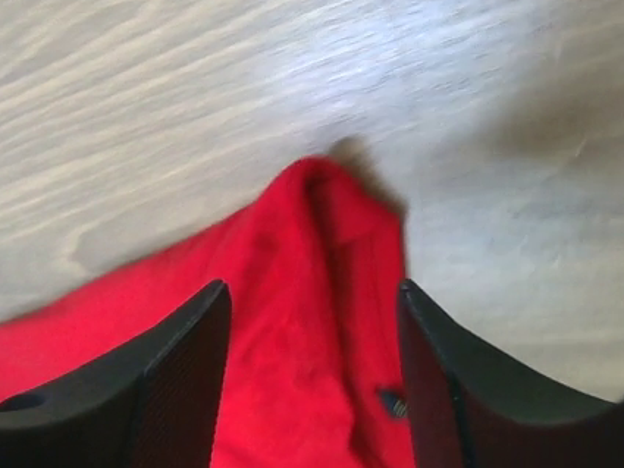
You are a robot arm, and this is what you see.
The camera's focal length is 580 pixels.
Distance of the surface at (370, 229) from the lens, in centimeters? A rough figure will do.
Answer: Around 20 centimeters.
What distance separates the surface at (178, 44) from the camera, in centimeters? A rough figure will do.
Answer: I'd estimate 22 centimeters.
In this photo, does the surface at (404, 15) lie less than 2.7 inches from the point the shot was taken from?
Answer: No.
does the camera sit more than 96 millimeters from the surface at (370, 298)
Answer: Yes.
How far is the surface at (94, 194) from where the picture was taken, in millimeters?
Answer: I'd estimate 283 millimeters.
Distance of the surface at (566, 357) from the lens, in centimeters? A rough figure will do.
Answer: 19 centimeters.
